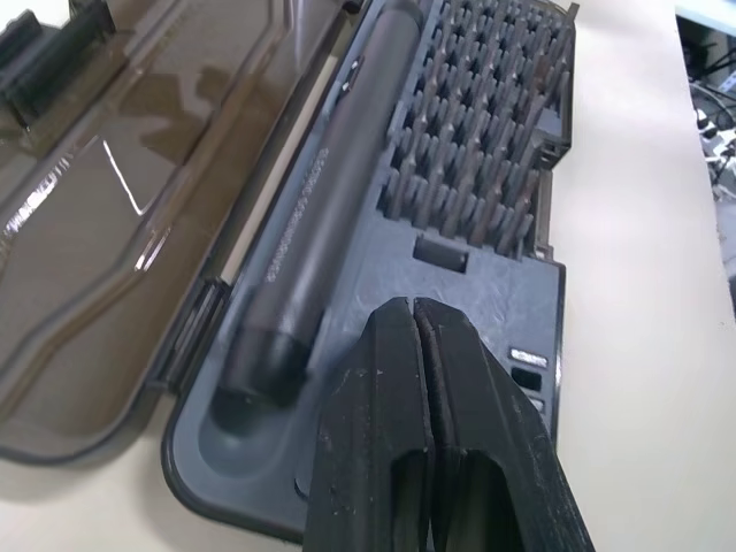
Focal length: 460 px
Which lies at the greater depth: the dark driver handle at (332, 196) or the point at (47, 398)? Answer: the dark driver handle at (332, 196)
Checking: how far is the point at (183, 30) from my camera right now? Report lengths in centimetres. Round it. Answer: 14 cm
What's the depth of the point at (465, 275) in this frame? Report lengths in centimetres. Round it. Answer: 11 cm
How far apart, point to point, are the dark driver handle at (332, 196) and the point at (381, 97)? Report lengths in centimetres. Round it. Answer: 4 cm
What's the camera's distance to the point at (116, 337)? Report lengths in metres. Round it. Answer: 0.09 m
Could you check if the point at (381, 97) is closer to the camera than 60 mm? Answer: nope
